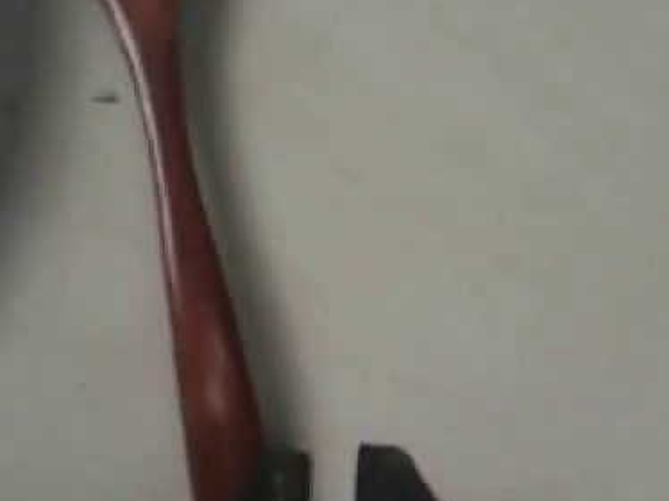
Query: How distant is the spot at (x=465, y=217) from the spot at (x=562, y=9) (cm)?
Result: 5.3 centimetres
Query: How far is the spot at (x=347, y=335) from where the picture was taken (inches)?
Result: 6.5 inches
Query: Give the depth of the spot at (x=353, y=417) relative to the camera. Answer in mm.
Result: 161 millimetres
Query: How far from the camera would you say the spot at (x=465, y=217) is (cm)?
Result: 17.5 centimetres
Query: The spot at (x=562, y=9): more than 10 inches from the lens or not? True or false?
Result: false
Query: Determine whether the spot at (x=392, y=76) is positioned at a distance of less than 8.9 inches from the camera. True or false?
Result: true
